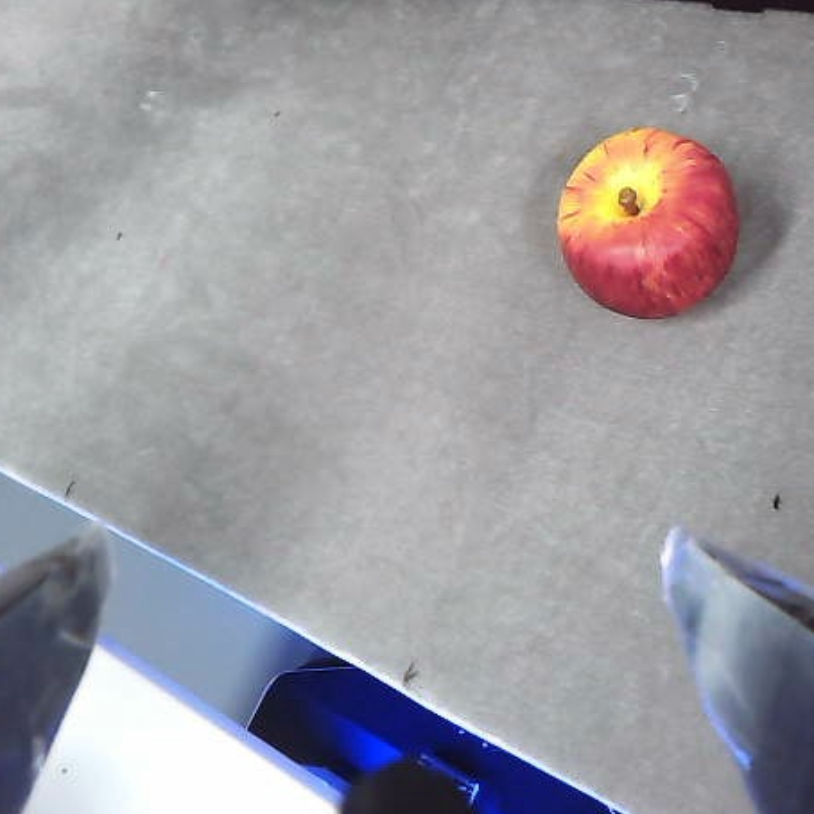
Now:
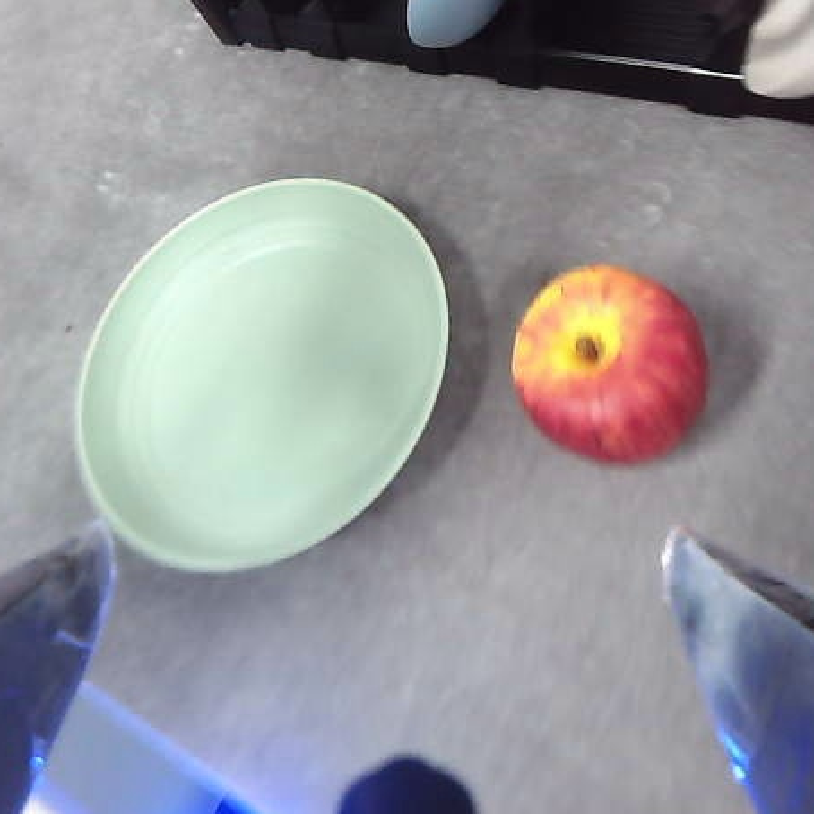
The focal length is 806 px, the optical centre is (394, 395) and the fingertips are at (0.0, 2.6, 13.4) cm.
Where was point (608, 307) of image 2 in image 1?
[649, 161]
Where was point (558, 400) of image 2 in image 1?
[603, 244]
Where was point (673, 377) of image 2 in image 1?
[710, 219]
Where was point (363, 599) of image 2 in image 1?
[415, 456]
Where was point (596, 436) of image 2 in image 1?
[638, 275]
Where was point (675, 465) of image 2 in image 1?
[705, 320]
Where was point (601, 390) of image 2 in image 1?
[644, 232]
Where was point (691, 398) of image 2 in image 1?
[725, 242]
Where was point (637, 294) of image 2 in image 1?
[676, 149]
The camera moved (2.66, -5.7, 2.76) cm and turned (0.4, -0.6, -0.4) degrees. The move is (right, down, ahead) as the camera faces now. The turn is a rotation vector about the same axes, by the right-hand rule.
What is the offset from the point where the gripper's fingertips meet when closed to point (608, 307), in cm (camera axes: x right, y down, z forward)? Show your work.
Match in image 1: (649, 161)
Lens distortion: small
Corrected for the turn = (649, 161) rotated by (-0.4, 0.6, 0.4) degrees = (659, 168)
Disparity in y = 168 - 307 = -139 px
Pixels from centre = 168 - 395 = -227 px
Depth = (focal length · move down - pixels from centre · move ahead) / disparity = (806 · (-5.7) - (-227) · 2.76) / (-139) = (-4594.2 - (-626.52)) / (-139) = -3967.68 / (-139) = 28.5 cm
Right of the camera = (x - centre x) · depth / focal length = (608 - 394) · 28.5 / 806 = 7.6 cm
Down from the camera = (y - centre y) · depth / focal length = (307 - 395) · 28.5 / 806 = -3.1 cm
From the fingertips = (right, down, depth) - fingertips = (7.6, -3.1, 28.5) - (0.0, 2.6, 13.4) = (7.6, -5.7, 15.1) cm
If I closed now, would that point be between the fingertips? no
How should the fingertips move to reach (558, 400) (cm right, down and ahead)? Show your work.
Match in image 1: (603, 244)
Lens distortion: small
Corrected for the turn = (603, 244) rotated by (-0.4, 0.6, 0.4) degrees = (613, 251)
Disparity in y = 251 - 400 = -149 px
Pixels from centre = 251 - 395 = -144 px
Depth = (focal length · move down - pixels from centre · move ahead) / disparity = (806 · (-5.7) - (-144) · 2.76) / (-149) = (-4594.2 - (-397.44)) / (-149) = -4196.76 / (-149) = 28.2 cm
Right of the camera = (x - centre x) · depth / focal length = (558 - 394) · 28.2 / 806 = 5.7 cm
Down from the camera = (y - centre y) · depth / focal length = (400 - 395) · 28.2 / 806 = 0.2 cm
From the fingertips = (right, down, depth) - fingertips = (5.7, 0.2, 28.2) - (0.0, 2.6, 13.4) = (5.7, -2.4, 14.8) cm
If I closed now, would that point be between the fingertips? no
